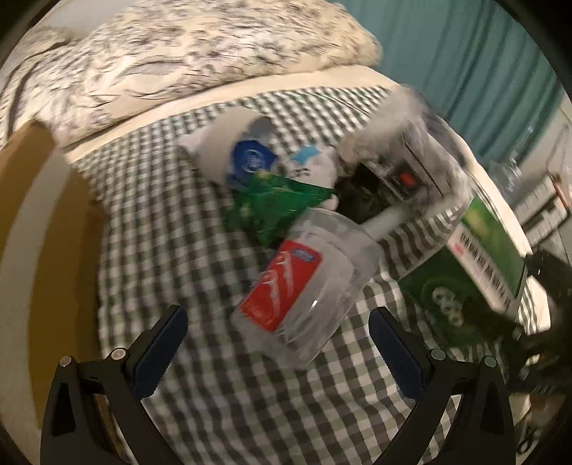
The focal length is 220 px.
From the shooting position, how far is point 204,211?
7.99 inches

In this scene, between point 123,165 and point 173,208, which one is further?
point 123,165

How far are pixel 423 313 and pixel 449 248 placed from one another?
0.274 ft

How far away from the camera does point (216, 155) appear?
0.544ft

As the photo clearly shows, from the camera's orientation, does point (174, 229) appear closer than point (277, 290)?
No

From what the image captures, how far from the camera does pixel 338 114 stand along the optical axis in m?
0.276

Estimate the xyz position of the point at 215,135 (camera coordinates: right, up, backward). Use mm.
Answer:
(-50, 90, -160)

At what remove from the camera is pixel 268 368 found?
143mm

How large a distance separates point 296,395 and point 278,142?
0.871 ft

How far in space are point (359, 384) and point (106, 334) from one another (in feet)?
0.708

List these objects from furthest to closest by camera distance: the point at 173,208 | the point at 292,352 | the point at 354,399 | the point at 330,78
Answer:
the point at 330,78 > the point at 173,208 > the point at 354,399 > the point at 292,352

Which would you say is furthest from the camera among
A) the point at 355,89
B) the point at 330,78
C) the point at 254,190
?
the point at 330,78

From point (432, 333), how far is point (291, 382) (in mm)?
134

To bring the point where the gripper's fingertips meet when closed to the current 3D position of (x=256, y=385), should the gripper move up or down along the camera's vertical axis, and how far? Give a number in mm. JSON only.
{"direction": "down", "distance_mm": 66}

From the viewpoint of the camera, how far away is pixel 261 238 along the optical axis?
168 millimetres

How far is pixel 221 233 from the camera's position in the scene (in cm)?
19.2

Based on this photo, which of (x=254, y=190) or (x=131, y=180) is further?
(x=131, y=180)

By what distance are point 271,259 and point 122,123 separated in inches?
15.28

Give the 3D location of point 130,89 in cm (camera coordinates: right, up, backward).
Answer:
(-25.2, 26.8, -24.3)

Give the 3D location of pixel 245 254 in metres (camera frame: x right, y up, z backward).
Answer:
(-0.026, -0.007, -0.182)

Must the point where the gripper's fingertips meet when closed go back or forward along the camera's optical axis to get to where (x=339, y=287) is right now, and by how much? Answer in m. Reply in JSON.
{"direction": "back", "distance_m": 0.023}

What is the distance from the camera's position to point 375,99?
1.017 ft

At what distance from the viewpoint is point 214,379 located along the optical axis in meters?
0.136

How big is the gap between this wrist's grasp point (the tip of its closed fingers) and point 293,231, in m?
0.044

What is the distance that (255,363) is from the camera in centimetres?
14.4

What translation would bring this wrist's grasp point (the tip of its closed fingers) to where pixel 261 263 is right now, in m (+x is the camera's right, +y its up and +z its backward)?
(-0.012, 0.020, -0.049)

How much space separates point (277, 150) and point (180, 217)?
0.444ft
